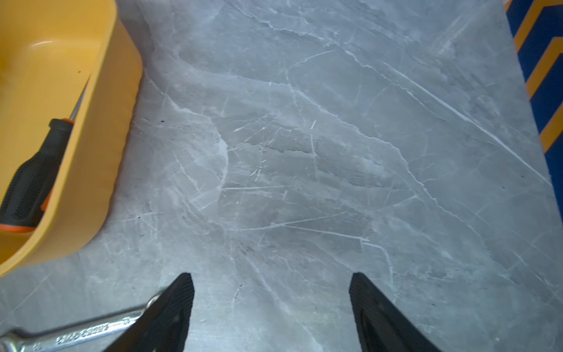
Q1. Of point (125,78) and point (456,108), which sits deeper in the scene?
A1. Point (456,108).

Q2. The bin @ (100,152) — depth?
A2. 17.0 centimetres.

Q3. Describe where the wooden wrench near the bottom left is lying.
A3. The wrench at the bottom left is shiny metal rather than wooden, and it lies on the grey marbled surface.

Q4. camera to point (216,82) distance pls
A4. 23.6 centimetres.

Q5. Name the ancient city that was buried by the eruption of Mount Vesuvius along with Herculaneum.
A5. Pompeii

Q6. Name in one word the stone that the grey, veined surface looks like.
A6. marble

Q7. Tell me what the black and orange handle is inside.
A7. a yellow bin

